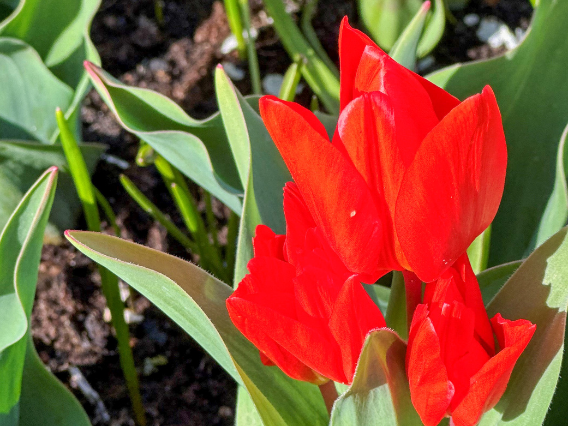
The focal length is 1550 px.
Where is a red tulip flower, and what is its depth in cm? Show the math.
Location: (394, 164)
Edge pixels: (263, 96), (473, 238)
Apparent size = √((473 − 263)² + (238 − 96)²) = 254 px
Physical size ≈ 5.6 cm
Depth = focal length × physical size / apparent size = 1550 × 5.6 / 254 = 34.2 cm
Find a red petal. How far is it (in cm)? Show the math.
Location: (451, 186)
Edge pixels: (416, 273), (490, 90)
Apparent size = √((490 − 416)² + (273 − 90)²) = 197 px
Physical size ≈ 4.4 cm
Depth = focal length × physical size / apparent size = 1550 × 4.4 / 197 = 34.6 cm
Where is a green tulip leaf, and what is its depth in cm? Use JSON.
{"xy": [534, 365], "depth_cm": 39.1}
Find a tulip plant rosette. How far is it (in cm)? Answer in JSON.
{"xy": [378, 355], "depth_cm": 37.5}
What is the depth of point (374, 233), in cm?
34.7
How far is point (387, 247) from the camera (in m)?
0.356
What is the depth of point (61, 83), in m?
0.570
